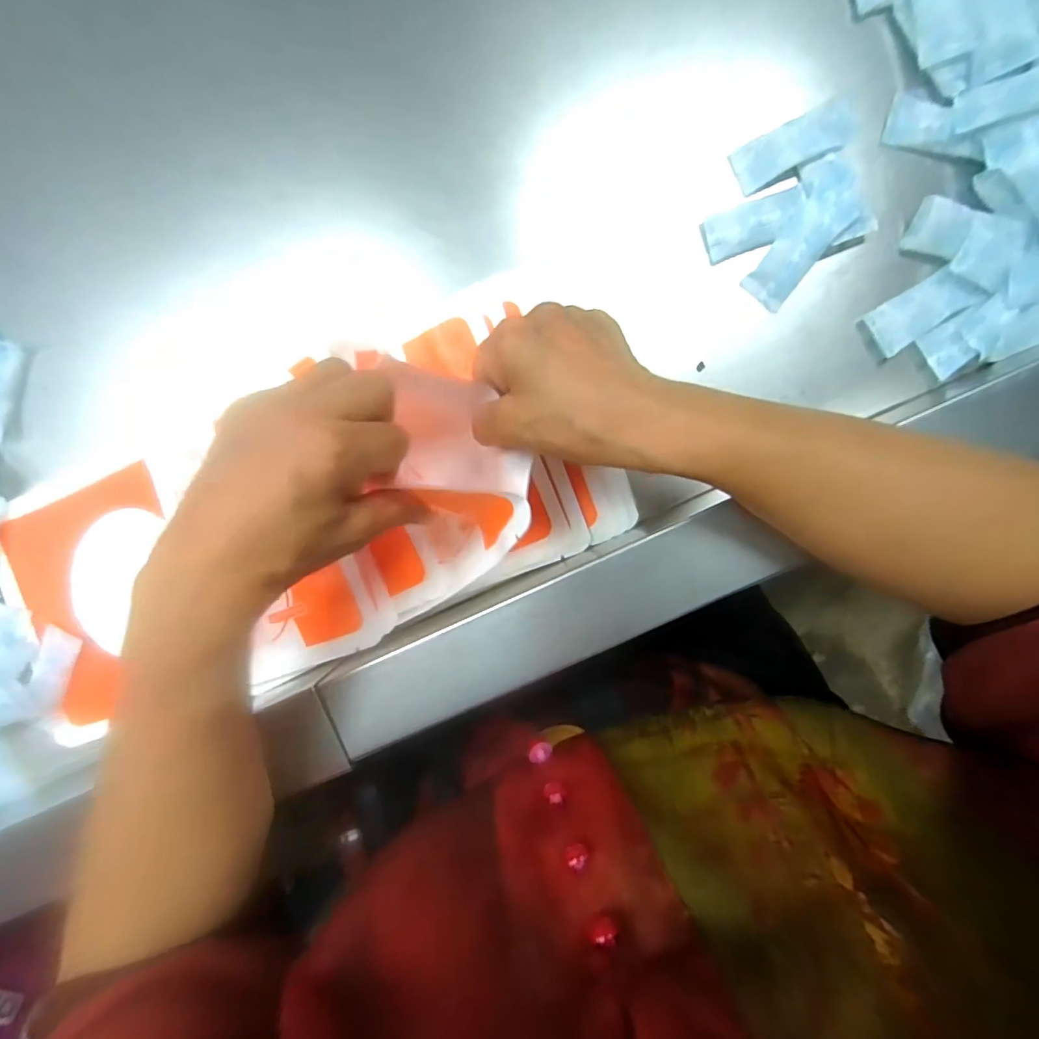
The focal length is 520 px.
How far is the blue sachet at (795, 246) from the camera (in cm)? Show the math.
Edge pixels: (852, 190), (755, 299)
True size ≈ 8.6 cm
Apparent size = √((852 − 755)² + (299 − 190)²) = 146 px
Distance = focal length × true size / apparent size = 520 × 8.6 / 146 = 30.6 cm
